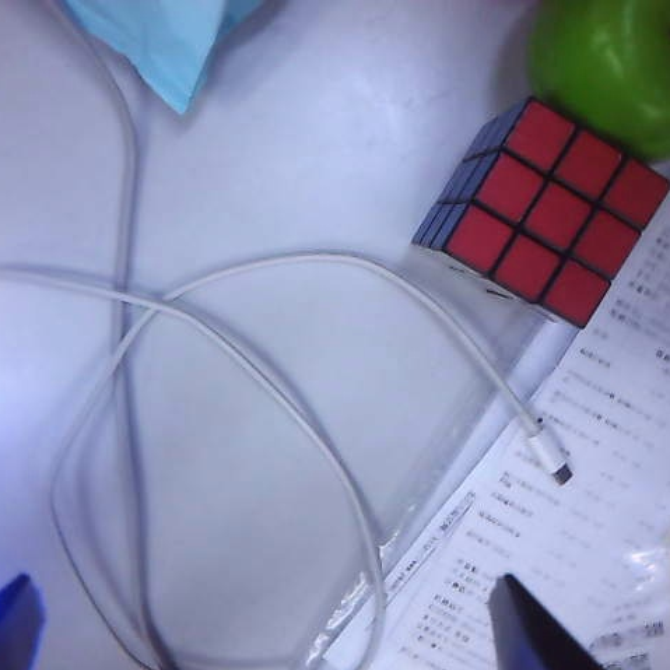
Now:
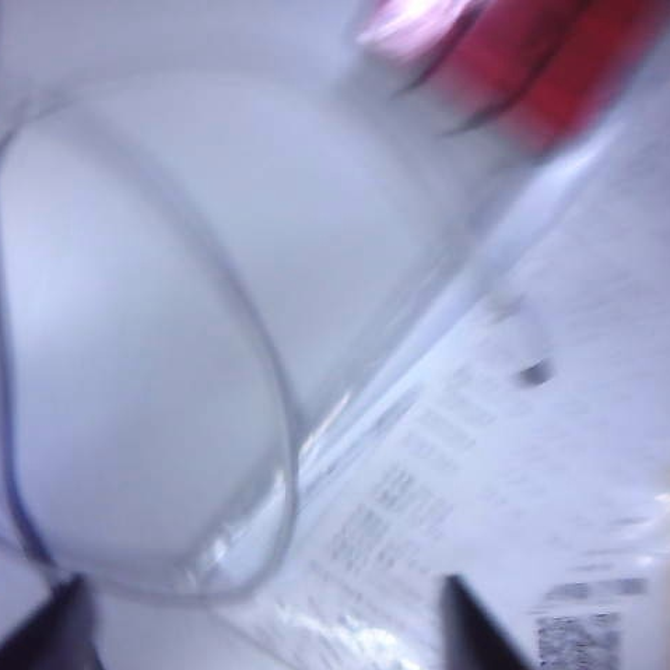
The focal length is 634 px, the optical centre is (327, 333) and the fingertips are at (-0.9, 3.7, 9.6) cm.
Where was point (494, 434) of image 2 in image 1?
[533, 526]
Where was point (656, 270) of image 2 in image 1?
[635, 391]
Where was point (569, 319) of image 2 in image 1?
[578, 433]
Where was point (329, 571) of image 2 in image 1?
[417, 652]
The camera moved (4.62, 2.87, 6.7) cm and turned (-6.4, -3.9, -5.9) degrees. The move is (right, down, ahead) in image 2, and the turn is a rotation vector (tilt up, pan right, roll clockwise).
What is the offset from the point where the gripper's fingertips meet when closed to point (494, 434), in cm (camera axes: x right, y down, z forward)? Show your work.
Match in image 1: (533, 526)
Lens distortion: small
Corrected for the turn = (533, 526) rotated by (6.4, 3.9, 5.9) degrees = (558, 477)
Parallax in x = 558 − 494 = 64 px
Pixels from centre = 558 − 327 = 231 px
Depth = (focal length × move right − pixels from centre × move ahead) / parallax = (634 × 4.62 − 231 × 6.7) / 64 = (2929.08 − 1547.7) / 64 = 1381.38 / 64 = 21.6 cm
Right of the camera = (x − centre x) × depth / focal length = (494 − 327) × 21.6 / 634 = 5.7 cm
Down from the camera = (y − centre y) × depth / focal length = (434 − 333) × 21.6 / 634 = 3.4 cm
Offset = (right, down, depth) − fingertips = (5.7, 3.4, 21.6) − (-0.9, 3.7, 9.6) = (6.6, -0.3, 12.0) cm
Between the fingers? no
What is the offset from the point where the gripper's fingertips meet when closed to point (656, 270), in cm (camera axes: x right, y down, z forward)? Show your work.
Match in image 1: (635, 391)
Lens distortion: small
Corrected for the turn = (635, 391) rotated by (6.4, 3.9, 5.9) degrees = (684, 355)
Parallax in y = 355 − 270 = 85 px
Pixels from centre = 355 − 333 = 22 px
Depth = (focal length × move down − pixels from centre × move ahead) / parallax = (634 × 2.87 − 22 × 6.7) / 85 = (1819.58 − 147.4) / 85 = 1672.18 / 85 = 19.7 cm
Right of the camera = (x − centre x) × depth / focal length = (656 − 327) × 19.7 / 634 = 10.2 cm
Down from the camera = (y − centre y) × depth / focal length = (270 − 333) × 19.7 / 634 = -2.0 cm
Offset = (right, down, depth) − fingertips = (10.2, -2.0, 19.7) − (-0.9, 3.7, 9.6) = (11.1, -5.7, 10.1) cm
Between the fingers? no
